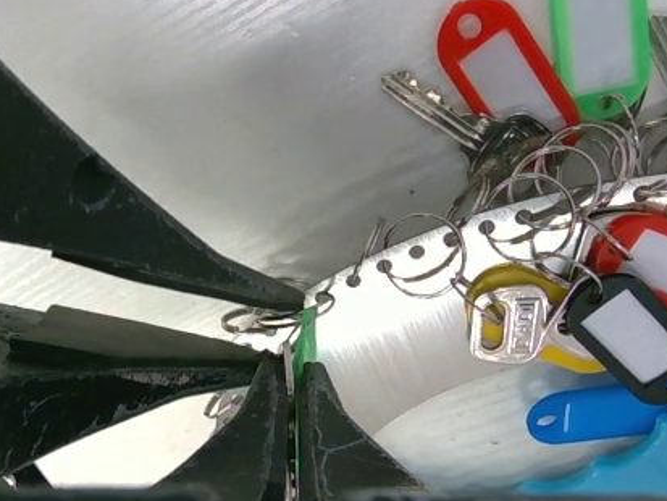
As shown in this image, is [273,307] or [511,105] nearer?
[273,307]

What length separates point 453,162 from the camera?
7.15 inches

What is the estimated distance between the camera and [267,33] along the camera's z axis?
0.587ft

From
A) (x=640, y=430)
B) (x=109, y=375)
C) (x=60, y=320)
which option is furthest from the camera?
(x=640, y=430)

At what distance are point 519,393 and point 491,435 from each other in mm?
18

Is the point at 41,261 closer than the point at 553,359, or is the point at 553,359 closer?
the point at 553,359

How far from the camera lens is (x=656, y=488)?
193 millimetres

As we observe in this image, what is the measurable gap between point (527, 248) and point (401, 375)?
0.052 meters

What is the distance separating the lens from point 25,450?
0.313ft

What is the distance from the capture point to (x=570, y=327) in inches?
6.63

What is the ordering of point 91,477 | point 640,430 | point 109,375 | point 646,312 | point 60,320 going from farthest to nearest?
point 91,477
point 640,430
point 646,312
point 60,320
point 109,375

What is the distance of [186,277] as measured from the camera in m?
0.120

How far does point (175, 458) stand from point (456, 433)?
105mm

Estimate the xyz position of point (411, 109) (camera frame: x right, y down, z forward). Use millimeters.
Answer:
(21, -39, 179)

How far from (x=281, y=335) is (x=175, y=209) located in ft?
0.176

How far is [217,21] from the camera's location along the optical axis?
18.0cm

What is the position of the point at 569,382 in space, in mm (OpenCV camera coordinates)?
(73, 41, 196)

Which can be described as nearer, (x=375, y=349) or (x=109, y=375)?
(x=109, y=375)

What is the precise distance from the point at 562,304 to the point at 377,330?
0.166ft

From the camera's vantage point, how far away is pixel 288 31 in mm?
178

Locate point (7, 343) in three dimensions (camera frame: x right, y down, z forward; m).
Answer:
(-0.059, 0.017, 0.110)

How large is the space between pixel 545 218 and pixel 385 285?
0.149 ft

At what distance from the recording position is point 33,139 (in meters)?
0.079
